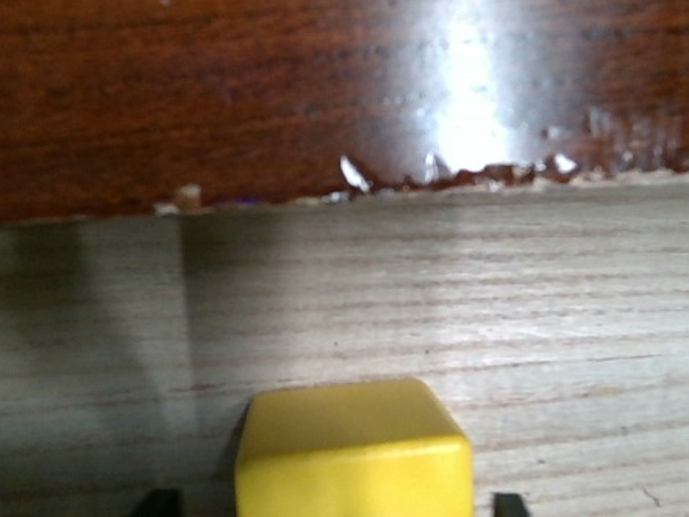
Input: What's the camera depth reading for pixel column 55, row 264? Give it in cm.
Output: 16.1 centimetres
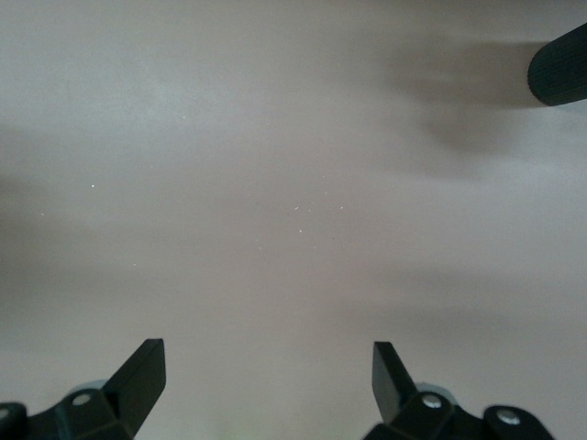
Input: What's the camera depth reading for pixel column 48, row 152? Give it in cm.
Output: 57.9 centimetres
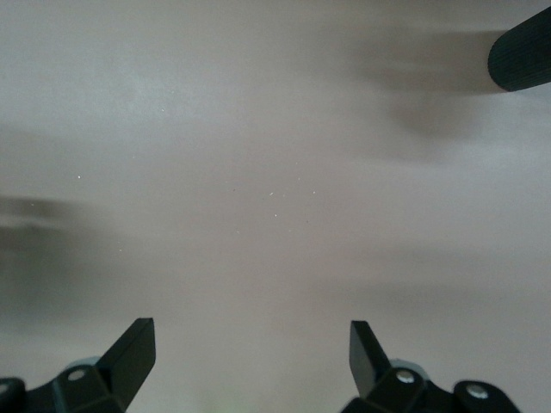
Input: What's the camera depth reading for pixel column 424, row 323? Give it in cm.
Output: 61.0 centimetres
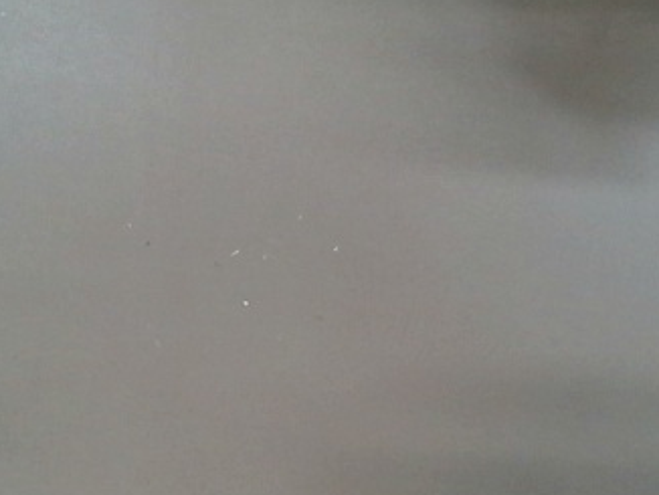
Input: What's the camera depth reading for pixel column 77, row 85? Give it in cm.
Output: 55.3 centimetres
